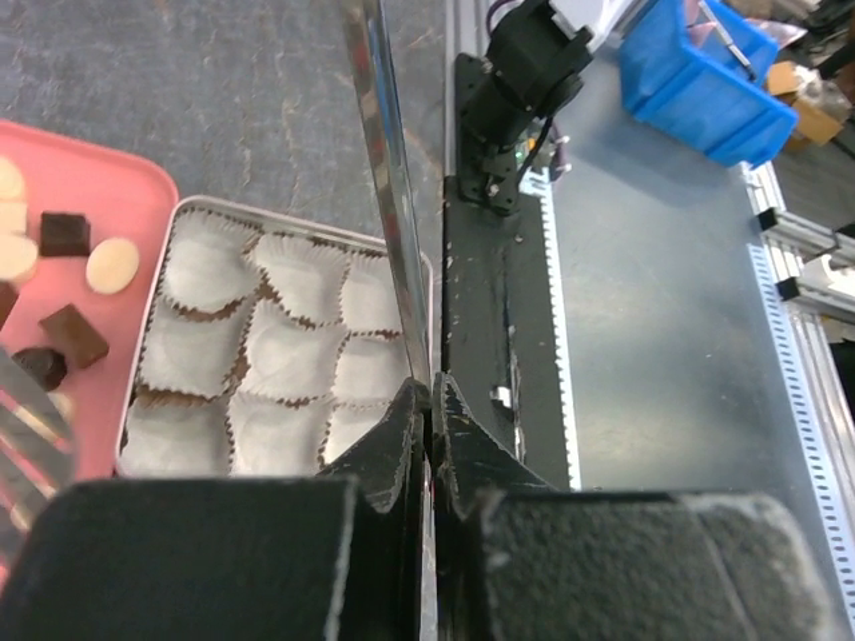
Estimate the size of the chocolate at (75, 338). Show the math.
Physical size: about 3.7 cm
Edge pixels: (54, 314), (96, 360)
Apparent size = sqrt((96 - 54)^2 + (360 - 314)^2) = 62 px
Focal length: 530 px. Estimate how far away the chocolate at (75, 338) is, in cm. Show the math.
Depth = focal length * physical size / apparent size = 530 * 3.7 / 62 = 31.6 cm
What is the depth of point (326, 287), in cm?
38.5
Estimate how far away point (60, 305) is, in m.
0.327
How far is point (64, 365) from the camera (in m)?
0.312
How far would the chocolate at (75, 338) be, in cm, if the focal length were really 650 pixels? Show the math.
Depth = focal length * physical size / apparent size = 650 * 3.7 / 62 = 38.8 cm
